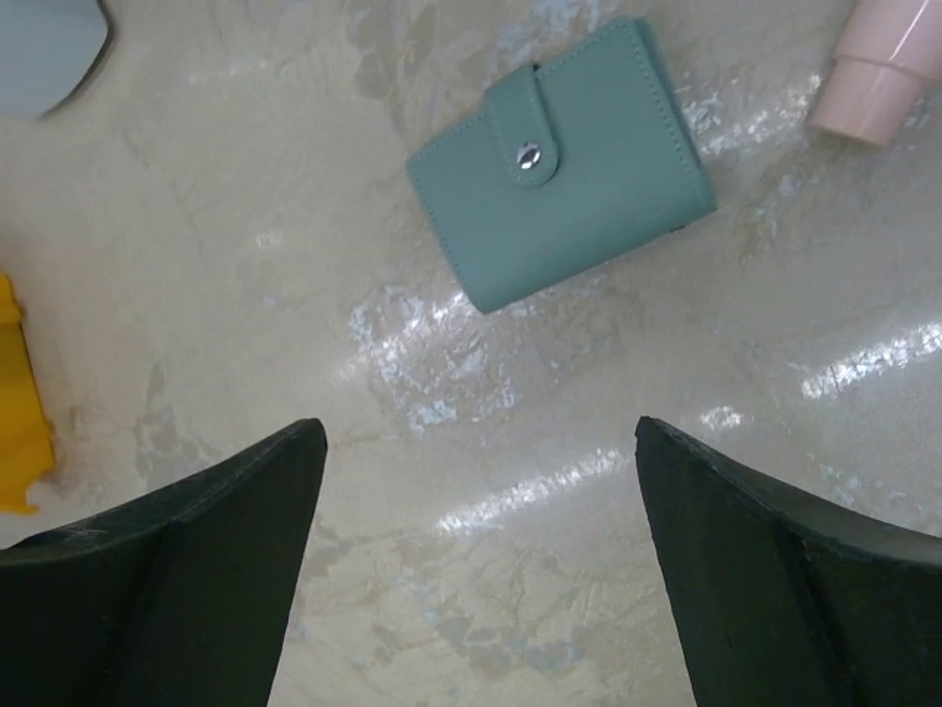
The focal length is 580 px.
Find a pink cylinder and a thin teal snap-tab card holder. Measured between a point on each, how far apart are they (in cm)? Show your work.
Pink cylinder: at (888, 52), depth ≈ 16.6 cm
Thin teal snap-tab card holder: at (574, 168), depth ≈ 21.7 cm
Gap in the image plane ≈ 8.5 cm
Depth gap = 21.7 - 16.6 = 5.1 cm
Distance = √(gap in the image plane² + depth gap²) = √(8.5² + 5.1²) = 9.9 cm
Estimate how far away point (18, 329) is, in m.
0.400
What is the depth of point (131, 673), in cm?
7.1
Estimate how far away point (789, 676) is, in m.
0.075
